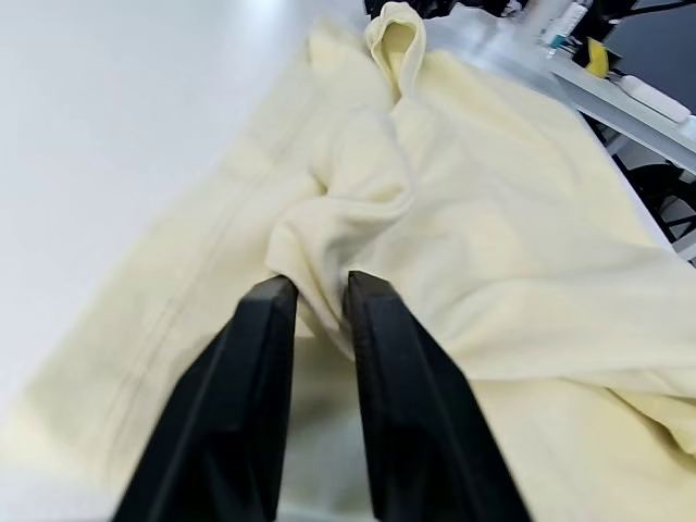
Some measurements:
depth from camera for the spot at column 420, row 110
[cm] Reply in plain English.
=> The image puts the spot at column 420, row 110 at a depth of 20.0 cm.
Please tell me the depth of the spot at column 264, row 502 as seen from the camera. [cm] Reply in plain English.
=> The distance between the lens and the spot at column 264, row 502 is 6.4 cm.
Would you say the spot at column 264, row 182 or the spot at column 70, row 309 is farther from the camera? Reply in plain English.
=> Checking the spot at column 264, row 182 against the spot at column 70, row 309, the farther from the camera turns out to be the spot at column 264, row 182.
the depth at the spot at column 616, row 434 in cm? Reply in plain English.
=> The spot at column 616, row 434 lies at roughly 11.4 cm from the camera.
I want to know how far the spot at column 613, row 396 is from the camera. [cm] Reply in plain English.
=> Along the camera's viewing axis, the spot at column 613, row 396 is 12.1 cm out.
